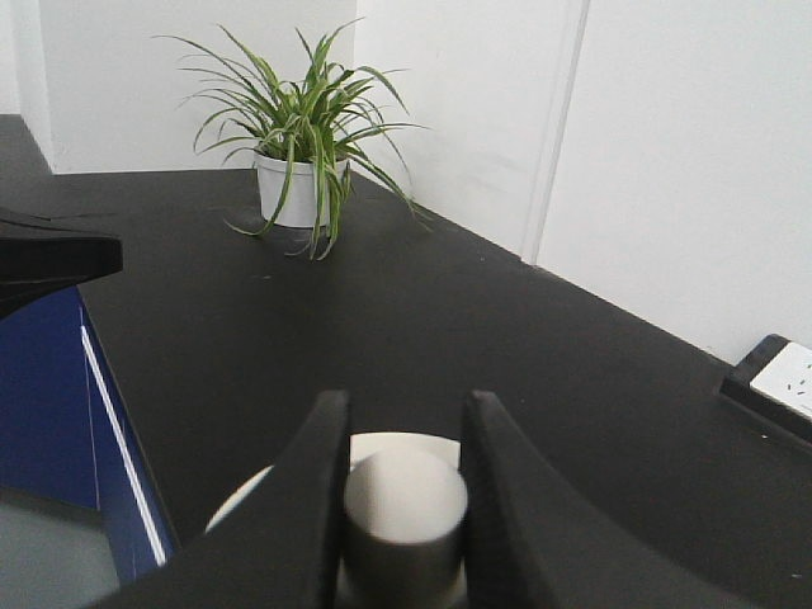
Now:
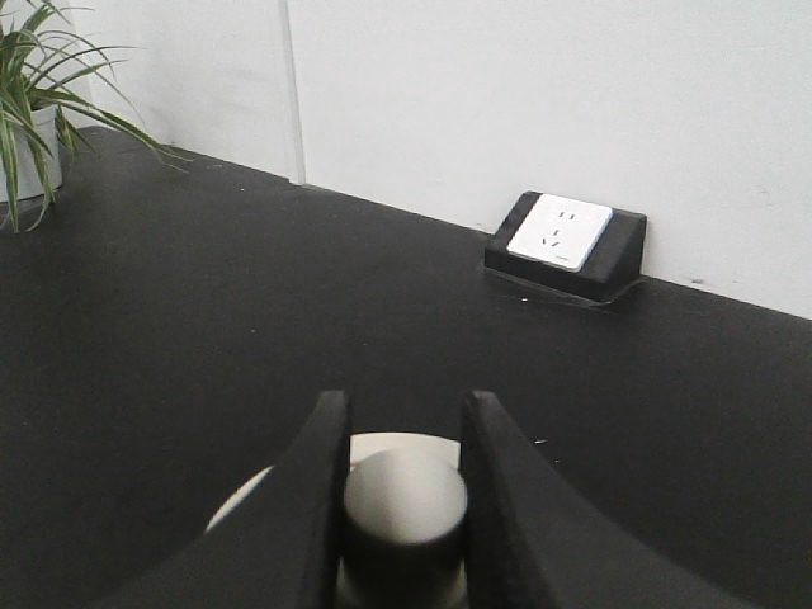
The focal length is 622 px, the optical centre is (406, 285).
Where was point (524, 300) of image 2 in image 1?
[764, 437]
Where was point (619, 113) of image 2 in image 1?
out of view
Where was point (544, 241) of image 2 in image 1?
[790, 387]
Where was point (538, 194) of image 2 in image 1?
[786, 341]
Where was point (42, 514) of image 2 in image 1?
hidden
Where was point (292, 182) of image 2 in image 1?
[523, 261]
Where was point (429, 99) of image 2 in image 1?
[689, 229]
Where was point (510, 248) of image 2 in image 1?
[753, 384]
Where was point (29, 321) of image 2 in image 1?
[342, 344]
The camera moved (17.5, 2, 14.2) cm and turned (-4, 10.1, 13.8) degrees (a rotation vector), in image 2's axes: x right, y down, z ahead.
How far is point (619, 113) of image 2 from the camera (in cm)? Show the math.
Same point in image 1: out of view, so can't triangulate
Depth ≈ 63.4 cm
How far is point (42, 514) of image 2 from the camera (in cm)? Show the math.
Same point in image 1: hidden, so can't triangulate
Depth ≈ 40.2 cm
